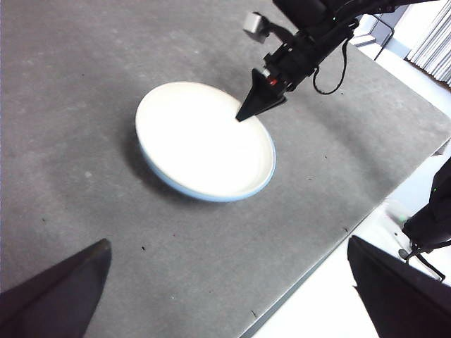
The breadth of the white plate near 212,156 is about 21.6 centimetres.
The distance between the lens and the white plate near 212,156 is 48.8 centimetres.
